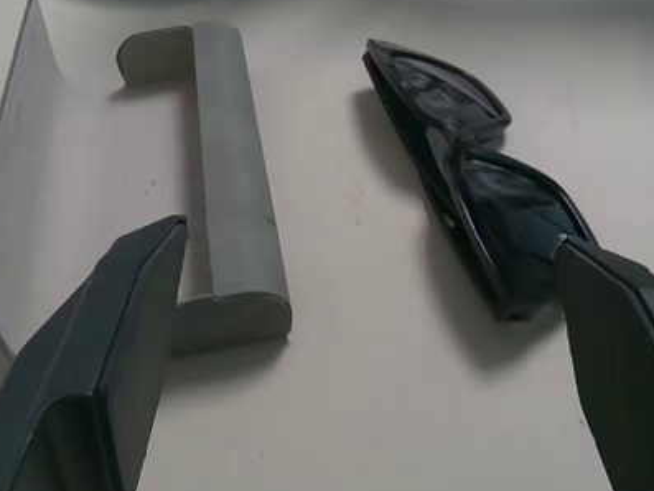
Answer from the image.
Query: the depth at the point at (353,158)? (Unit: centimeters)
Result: 26.6 centimeters from the camera.
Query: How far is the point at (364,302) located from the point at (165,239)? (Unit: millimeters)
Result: It's about 117 millimeters.
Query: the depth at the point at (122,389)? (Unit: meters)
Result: The point at (122,389) sits about 0.087 meters away.
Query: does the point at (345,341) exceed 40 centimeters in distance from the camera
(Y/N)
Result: N
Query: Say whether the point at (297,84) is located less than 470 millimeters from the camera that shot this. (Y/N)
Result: Y
